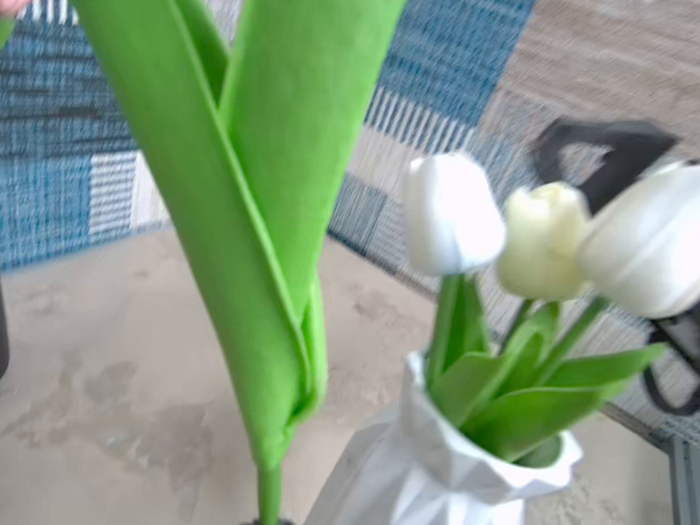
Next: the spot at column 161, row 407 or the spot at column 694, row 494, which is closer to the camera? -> the spot at column 161, row 407
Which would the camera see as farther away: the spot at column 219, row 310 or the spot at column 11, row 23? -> the spot at column 11, row 23
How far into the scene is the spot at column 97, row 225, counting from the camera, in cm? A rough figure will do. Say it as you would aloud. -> fifty-nine centimetres
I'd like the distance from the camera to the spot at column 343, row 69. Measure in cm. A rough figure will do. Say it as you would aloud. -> seven centimetres
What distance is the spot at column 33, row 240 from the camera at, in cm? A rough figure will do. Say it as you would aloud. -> fifty-two centimetres
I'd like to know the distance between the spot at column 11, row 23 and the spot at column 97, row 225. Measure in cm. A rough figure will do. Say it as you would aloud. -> thirty-eight centimetres
